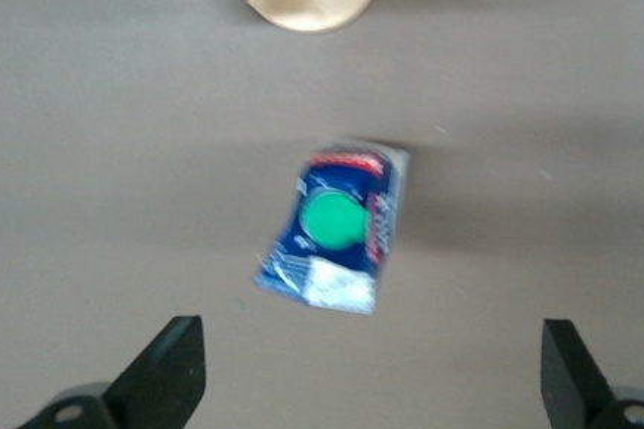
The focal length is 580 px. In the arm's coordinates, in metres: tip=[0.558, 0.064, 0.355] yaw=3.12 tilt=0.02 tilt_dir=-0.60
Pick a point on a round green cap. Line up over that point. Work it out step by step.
Round green cap: pixel (333, 218)
Spot straight below the gripper: (406, 175)
Gap right in the picture ≈ -0.036 m
Gap up in the picture ≈ 0.004 m
Picture right, in the arm's axes = (cos(yaw), sin(yaw)) = (cos(3.12), sin(3.12)) = (-1.000, 0.022)
Picture up, in the arm's axes = (-sin(yaw), cos(yaw)) = (-0.022, -1.000)
Move = gap right × picture right + gap up × picture up = -0.036 × (-1.000, 0.022) + 0.004 × (-0.022, -1.000) = (0.036, -0.005) m
New position = tip + move = (0.558, 0.064) + (0.036, -0.005) = (0.594, 0.059) m
Length of the move = √(0.036² + (-0.005)²) = 0.036 m
Lined up to begin with (within 0.02 m)? 0.036 ≥ 0.02, so no
